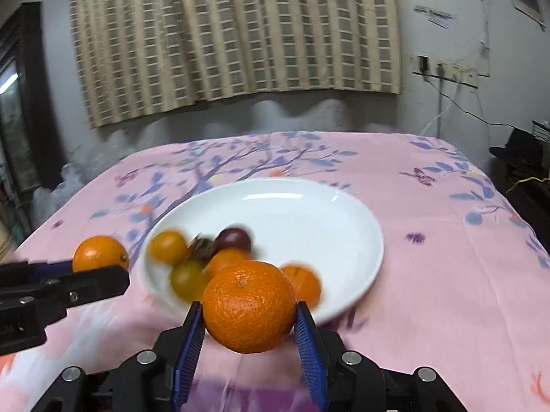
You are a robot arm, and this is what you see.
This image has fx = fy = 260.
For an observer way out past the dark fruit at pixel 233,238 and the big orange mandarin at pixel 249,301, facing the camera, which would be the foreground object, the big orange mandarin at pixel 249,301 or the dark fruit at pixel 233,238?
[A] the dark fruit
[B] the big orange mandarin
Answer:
[A] the dark fruit
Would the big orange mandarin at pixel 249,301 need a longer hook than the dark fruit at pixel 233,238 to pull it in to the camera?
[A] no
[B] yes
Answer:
[A] no
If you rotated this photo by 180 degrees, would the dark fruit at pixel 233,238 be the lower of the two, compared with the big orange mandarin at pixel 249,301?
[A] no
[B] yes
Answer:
[B] yes
